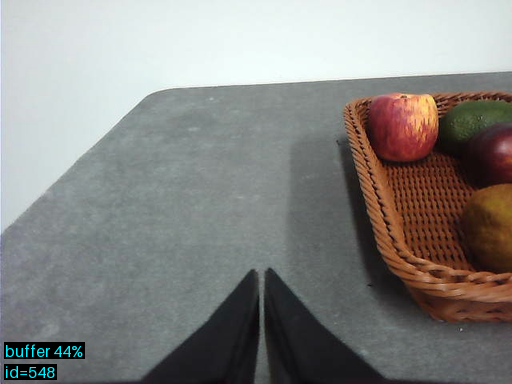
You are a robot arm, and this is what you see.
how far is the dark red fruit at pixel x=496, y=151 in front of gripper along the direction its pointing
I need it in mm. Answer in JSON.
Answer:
{"estimate_mm": 199}
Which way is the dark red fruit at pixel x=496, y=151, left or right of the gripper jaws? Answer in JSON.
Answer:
{"estimate": "right"}
